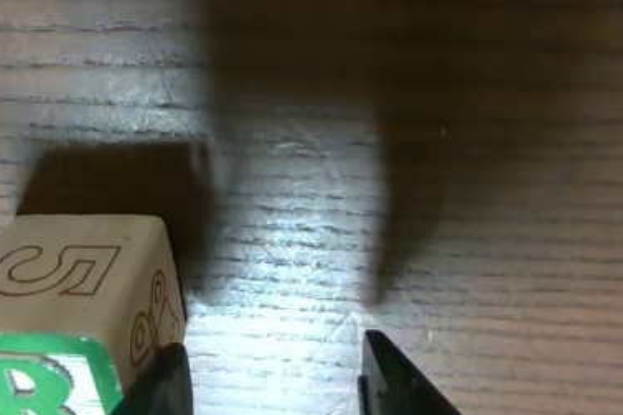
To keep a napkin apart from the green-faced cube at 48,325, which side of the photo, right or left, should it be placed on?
right

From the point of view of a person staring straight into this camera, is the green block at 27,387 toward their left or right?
right

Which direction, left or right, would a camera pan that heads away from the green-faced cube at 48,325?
right

